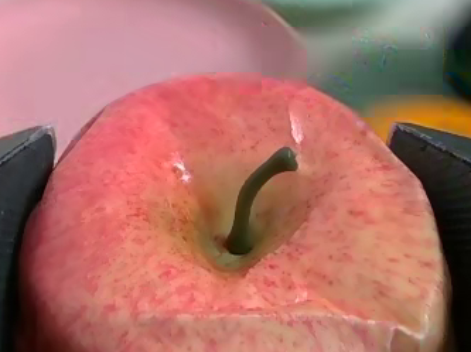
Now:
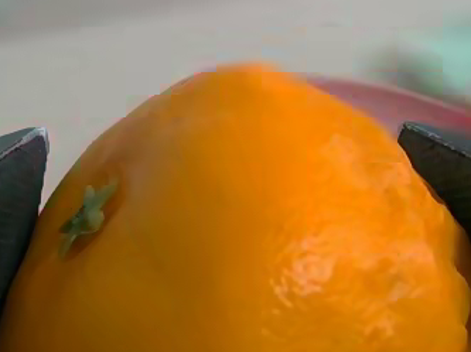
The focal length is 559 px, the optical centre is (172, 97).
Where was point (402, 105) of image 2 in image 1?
out of view
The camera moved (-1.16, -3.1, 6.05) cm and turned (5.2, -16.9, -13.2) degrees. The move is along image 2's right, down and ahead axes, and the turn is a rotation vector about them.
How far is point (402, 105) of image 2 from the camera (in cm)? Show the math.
Match in image 1: out of view, so can't triangulate
Estimated depth ≈ 28.5 cm
